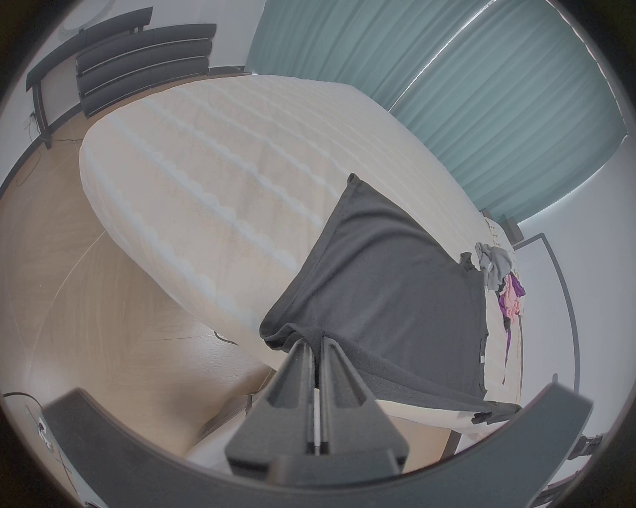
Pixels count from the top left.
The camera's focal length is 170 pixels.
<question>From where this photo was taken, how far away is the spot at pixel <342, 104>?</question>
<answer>~54.4cm.</answer>
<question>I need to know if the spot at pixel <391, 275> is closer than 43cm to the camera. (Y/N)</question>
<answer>Y.</answer>
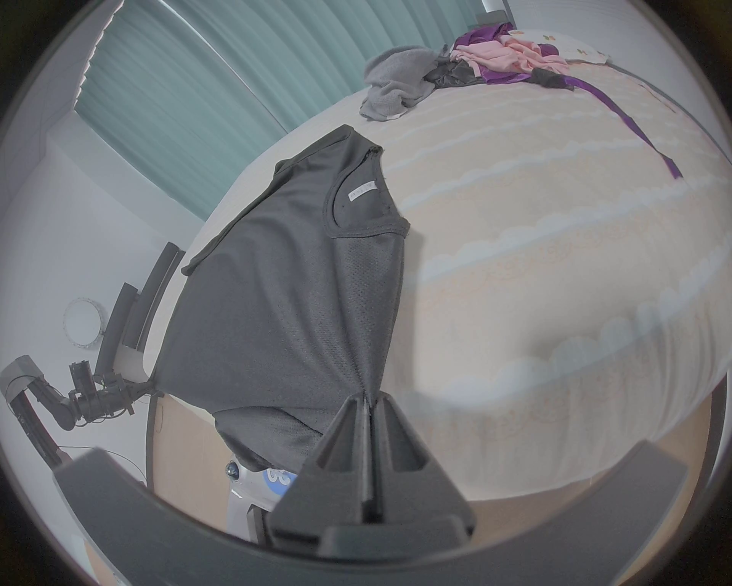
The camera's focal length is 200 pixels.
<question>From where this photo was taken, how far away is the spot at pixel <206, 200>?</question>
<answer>~173.2cm.</answer>
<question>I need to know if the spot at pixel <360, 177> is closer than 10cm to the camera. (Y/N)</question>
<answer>N.</answer>
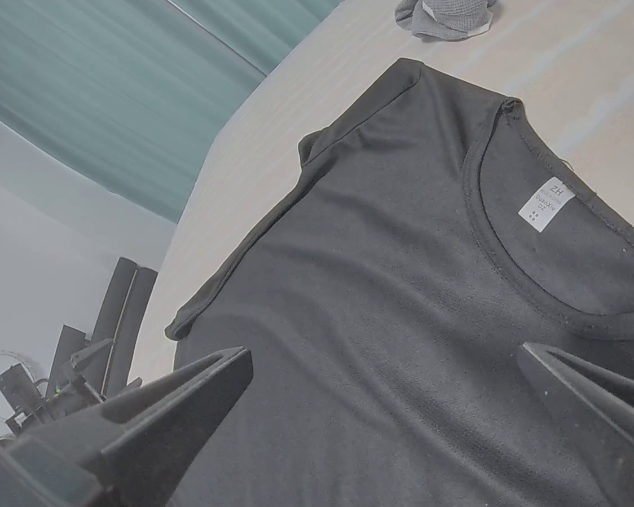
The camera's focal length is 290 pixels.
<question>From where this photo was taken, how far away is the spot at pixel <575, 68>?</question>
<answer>~13.3cm.</answer>
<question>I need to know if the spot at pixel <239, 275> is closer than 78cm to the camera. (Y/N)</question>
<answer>Y.</answer>
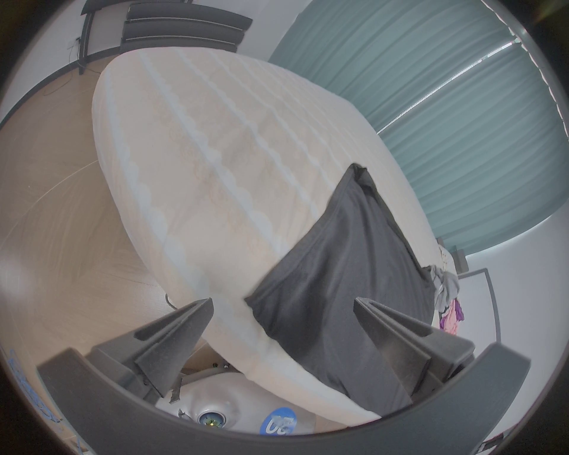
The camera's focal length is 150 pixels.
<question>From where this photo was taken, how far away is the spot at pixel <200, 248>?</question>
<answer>~11.1cm.</answer>
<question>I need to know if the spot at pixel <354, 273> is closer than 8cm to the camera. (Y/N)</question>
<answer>N.</answer>
